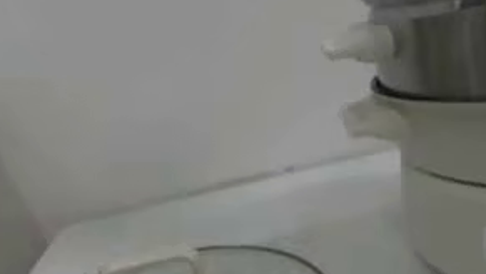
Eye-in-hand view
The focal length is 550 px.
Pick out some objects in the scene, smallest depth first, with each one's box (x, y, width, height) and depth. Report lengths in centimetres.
white plastic handle: [322, 22, 74, 41]; 38.8 cm
white plastic handle: [341, 95, 67, 47]; 41.9 cm

